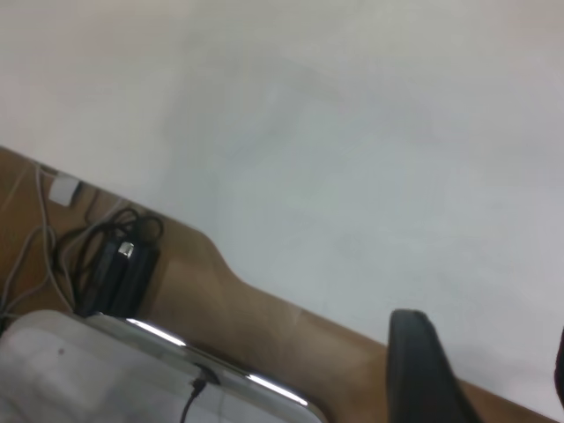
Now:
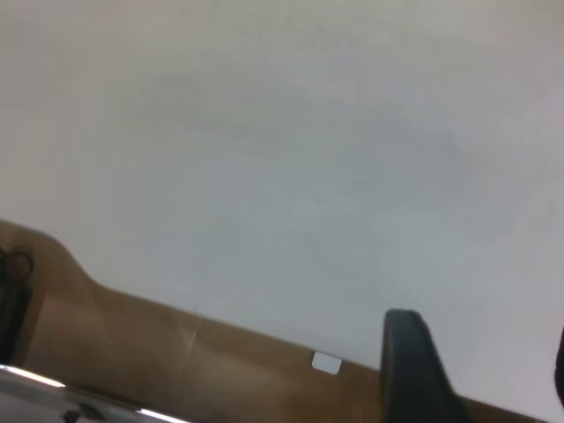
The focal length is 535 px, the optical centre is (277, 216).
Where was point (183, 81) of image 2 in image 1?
[327, 94]
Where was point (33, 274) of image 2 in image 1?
[162, 237]
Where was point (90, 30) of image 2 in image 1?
[245, 42]
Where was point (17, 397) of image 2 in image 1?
[150, 356]
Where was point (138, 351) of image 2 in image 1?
[249, 318]
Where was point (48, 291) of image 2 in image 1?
[174, 254]
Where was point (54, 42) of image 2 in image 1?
[212, 53]
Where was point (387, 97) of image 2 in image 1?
[535, 117]
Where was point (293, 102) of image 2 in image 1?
[434, 118]
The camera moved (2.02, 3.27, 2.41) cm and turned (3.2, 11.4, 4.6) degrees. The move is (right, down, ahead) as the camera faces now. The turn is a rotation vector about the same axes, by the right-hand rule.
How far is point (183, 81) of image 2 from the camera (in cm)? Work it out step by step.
In image 1: (327, 94)
Lens distortion: small
Corrected for the turn = (327, 94) rotated by (-3.2, -11.4, -4.6) degrees = (212, 126)
Shift in y = 126 - 81 = 45 px
Pixels from centre = 126 - 216 = -90 px
Depth = (focal length * move down - pixels from centre * move ahead) / shift = (535 * 3.27 - (-90) * 2.41) / 45 = (1749.45 - (-216.9)) / 45 = 1966.35 / 45 = 43.7 cm
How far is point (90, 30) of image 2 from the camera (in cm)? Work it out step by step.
In image 1: (245, 42)
Lens distortion: small
Corrected for the turn = (245, 42) rotated by (-3.2, -11.4, -4.6) degrees = (124, 77)
Shift in y = 77 - 30 = 47 px
Pixels from centre = 77 - 216 = -139 px
Depth = (focal length * move down - pixels from centre * move ahead) / shift = (535 * 3.27 - (-139) * 2.41) / 47 = (1749.45 - (-334.99)) / 47 = 2084.44 / 47 = 44.3 cm
